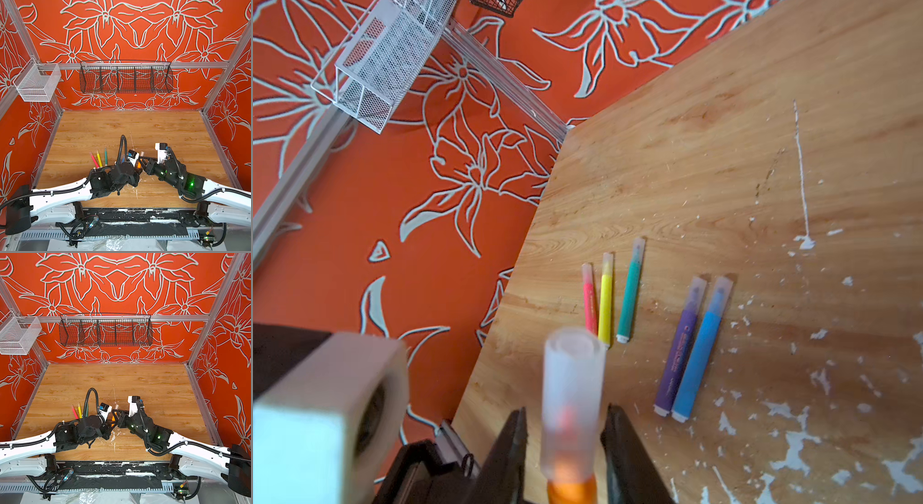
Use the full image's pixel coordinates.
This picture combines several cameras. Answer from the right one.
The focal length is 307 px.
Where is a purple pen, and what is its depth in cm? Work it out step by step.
Location: (679, 348)
Edges: (660, 414), (702, 278)
Size in pixels = sqrt((702 - 660)^2 + (414 - 278)^2) = 142 px
True size: about 13.6 cm
Depth = focal length * true size / size in pixels = 307 * 13.6 / 142 = 29.4 cm
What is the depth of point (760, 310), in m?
0.277
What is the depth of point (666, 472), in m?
0.278
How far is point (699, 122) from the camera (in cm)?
45.0
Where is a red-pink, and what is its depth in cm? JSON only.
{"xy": [589, 300], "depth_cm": 44.5}
